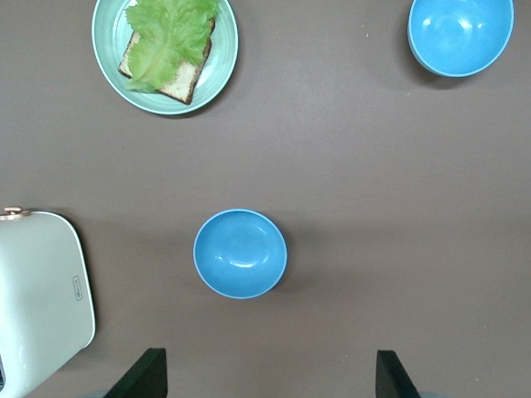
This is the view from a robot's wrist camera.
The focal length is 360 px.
Q1. i need the depth for the green bowl seen at <111, 27>
(in centimetres) Round it. Return JSON.
A1. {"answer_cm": 49}

Q2. Find the true width of the blue bowl seen at <239, 247>. (in centimetres) Round it. Return JSON.
A2. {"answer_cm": 14}

Q3. Give the depth of the blue bowl seen at <239, 247> relative to the camera. (in centimetres) Round it. Return JSON.
A3. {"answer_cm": 56}

